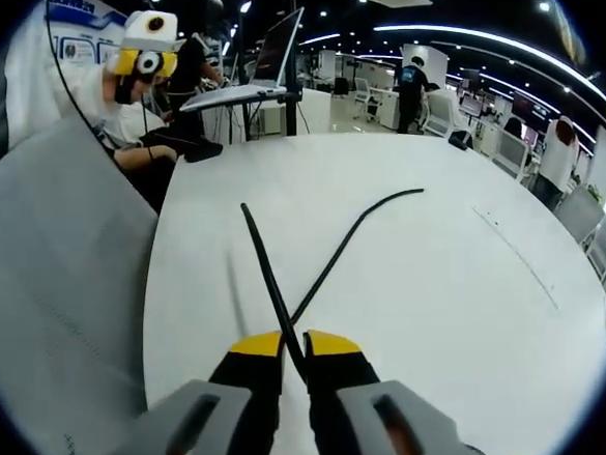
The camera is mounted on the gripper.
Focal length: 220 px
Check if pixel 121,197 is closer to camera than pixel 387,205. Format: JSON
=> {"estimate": true}
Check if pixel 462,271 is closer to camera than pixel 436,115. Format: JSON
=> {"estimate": true}
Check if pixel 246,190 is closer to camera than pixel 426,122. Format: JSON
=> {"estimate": true}
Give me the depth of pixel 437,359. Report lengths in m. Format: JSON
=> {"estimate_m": 0.150}
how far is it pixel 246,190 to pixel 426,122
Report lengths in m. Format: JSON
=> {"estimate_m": 2.831}
